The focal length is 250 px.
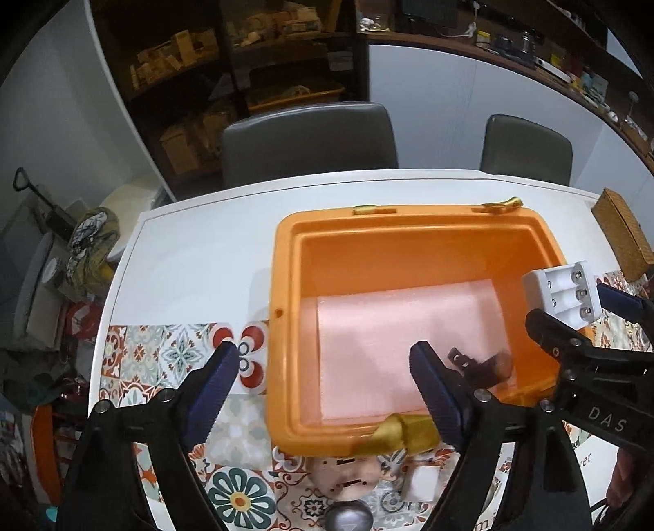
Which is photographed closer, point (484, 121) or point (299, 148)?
point (299, 148)

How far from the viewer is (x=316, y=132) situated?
1.501 ft

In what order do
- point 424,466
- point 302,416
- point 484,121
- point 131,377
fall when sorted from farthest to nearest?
point 484,121 → point 131,377 → point 424,466 → point 302,416

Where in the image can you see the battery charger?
(566, 292)

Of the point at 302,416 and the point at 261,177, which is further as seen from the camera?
the point at 261,177

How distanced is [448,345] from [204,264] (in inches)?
15.24

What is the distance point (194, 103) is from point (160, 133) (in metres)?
0.21

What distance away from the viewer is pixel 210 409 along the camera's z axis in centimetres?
7.8

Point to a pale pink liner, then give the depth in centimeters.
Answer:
[393,339], 29.0 centimeters

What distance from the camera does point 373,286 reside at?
1.017 ft

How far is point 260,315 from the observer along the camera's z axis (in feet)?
1.10

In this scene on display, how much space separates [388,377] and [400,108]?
0.81m

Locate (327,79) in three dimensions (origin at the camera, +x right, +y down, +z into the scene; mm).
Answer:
(12, -843, 820)

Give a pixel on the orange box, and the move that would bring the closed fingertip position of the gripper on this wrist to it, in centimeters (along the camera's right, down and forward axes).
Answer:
[286, 286], offset (-2.8, -2.8, 5.6)

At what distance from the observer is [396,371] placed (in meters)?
0.27

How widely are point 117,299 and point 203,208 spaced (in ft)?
0.87

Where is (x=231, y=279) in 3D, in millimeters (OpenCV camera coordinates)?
(-143, 2, 369)

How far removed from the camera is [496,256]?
258 mm

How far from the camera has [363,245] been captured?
24.0 cm

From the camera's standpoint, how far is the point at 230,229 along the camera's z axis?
0.42 m
